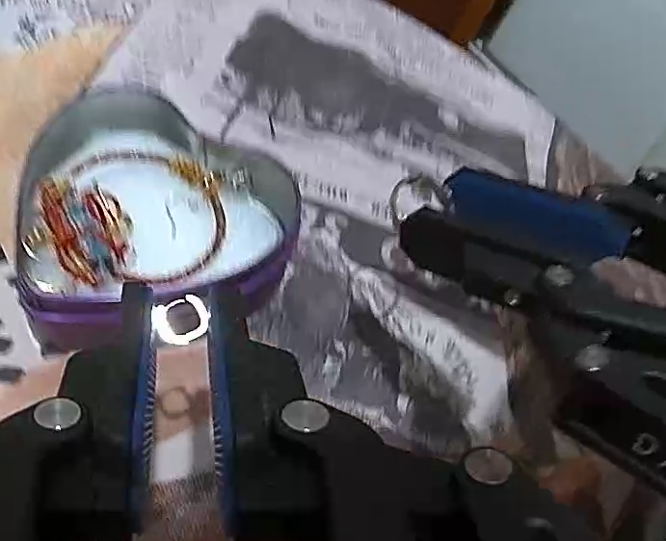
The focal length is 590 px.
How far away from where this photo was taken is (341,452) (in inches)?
3.14

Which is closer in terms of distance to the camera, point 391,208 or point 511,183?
point 511,183

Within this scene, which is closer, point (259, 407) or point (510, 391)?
point (259, 407)

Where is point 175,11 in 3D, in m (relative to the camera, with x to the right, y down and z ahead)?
(-0.080, -0.137, 0.283)

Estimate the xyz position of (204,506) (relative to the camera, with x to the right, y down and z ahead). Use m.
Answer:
(-0.036, 0.076, 0.175)

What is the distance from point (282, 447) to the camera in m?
0.08

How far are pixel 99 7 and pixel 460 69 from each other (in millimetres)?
215

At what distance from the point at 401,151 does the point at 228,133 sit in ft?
0.27

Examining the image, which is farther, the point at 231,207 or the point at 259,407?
the point at 231,207

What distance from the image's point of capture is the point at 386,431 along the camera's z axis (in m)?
0.21

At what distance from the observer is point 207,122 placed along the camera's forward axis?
255 mm

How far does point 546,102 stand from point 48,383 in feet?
4.20

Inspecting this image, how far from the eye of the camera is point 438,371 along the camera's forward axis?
0.733ft

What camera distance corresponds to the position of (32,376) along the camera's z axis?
175 mm

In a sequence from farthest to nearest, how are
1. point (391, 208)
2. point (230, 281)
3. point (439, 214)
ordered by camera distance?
point (391, 208), point (230, 281), point (439, 214)

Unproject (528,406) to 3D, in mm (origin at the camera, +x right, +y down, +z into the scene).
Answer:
(81, 57, 228)

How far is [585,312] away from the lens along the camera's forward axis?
126 mm

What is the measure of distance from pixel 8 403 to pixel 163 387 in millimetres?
51

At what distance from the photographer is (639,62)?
1.03 m

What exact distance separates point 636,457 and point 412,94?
24.4cm

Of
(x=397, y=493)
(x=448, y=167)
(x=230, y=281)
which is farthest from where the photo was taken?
(x=448, y=167)

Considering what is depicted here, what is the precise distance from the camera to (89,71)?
9.82 inches

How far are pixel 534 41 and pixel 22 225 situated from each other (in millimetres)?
1259
